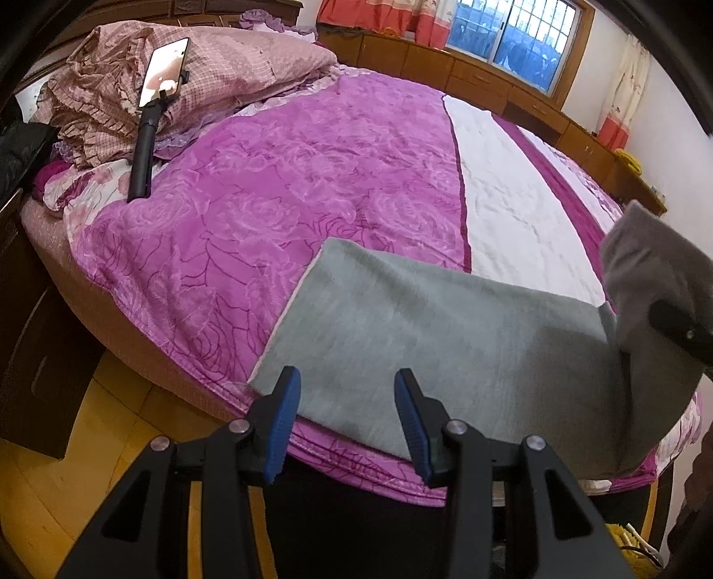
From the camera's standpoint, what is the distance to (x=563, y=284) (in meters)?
0.28

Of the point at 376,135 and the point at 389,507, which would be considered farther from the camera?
the point at 376,135

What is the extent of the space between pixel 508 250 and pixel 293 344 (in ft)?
0.89

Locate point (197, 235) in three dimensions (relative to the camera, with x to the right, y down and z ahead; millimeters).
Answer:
(-121, -57, 196)

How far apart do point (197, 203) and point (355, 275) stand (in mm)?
173

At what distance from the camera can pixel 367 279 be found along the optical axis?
201 mm

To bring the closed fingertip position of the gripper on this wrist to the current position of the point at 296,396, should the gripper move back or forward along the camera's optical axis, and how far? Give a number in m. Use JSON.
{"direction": "back", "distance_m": 0.021}

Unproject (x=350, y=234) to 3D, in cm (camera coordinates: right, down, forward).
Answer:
(0.5, -6.4, 24.4)

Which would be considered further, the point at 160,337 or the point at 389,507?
the point at 160,337

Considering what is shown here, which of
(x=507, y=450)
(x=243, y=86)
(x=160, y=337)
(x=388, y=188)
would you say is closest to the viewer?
(x=507, y=450)

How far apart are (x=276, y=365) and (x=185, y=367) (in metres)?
0.07

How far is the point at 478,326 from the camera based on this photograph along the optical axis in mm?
199

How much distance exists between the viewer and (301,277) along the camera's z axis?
18.8 cm

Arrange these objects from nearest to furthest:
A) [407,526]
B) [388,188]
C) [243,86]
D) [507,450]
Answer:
1. [507,450]
2. [407,526]
3. [388,188]
4. [243,86]

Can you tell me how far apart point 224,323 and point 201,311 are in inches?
0.78

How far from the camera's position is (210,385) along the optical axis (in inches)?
6.27

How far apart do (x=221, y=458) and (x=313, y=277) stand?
14.2cm

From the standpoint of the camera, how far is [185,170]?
0.813ft

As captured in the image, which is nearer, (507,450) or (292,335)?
(507,450)

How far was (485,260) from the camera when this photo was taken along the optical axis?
0.26 metres

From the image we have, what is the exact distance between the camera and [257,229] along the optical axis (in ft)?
0.69

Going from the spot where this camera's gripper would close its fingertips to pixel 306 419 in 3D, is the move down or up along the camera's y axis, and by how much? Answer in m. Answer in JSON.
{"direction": "down", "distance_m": 0.032}

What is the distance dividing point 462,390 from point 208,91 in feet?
1.70

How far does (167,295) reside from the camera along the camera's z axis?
17.5 centimetres

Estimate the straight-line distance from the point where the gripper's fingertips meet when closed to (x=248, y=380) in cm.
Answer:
5.9

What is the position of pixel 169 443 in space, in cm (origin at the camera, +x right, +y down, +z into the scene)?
(-5.4, 4.3, 6.4)

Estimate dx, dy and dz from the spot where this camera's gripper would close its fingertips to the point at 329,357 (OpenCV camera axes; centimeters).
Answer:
(-0.9, -0.2, 3.5)
